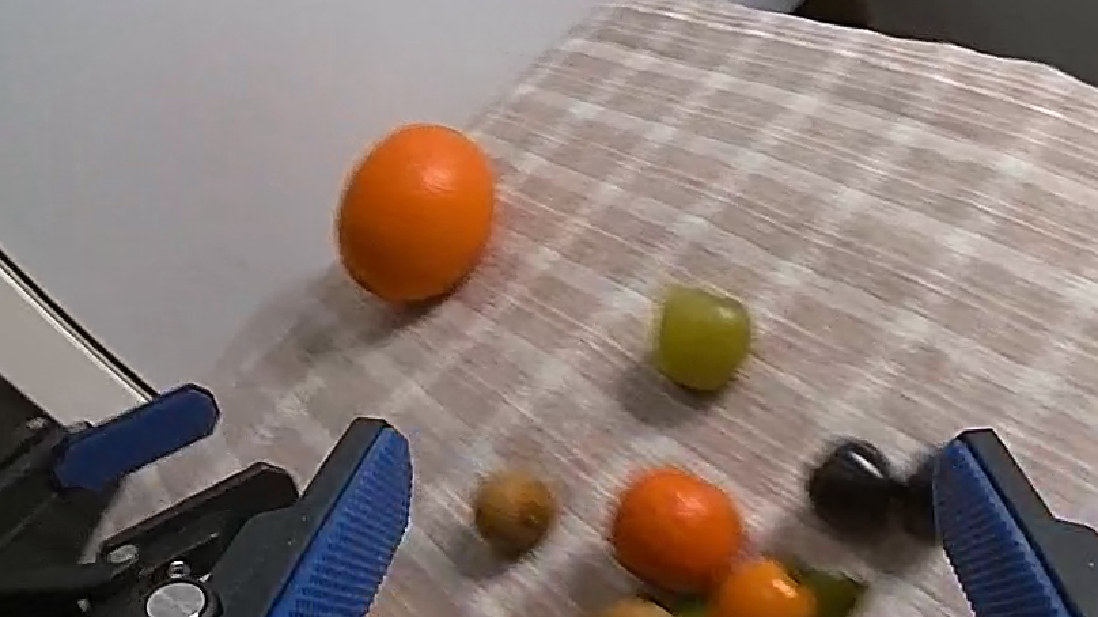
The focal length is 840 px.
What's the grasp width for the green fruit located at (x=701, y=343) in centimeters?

2.9 centimetres

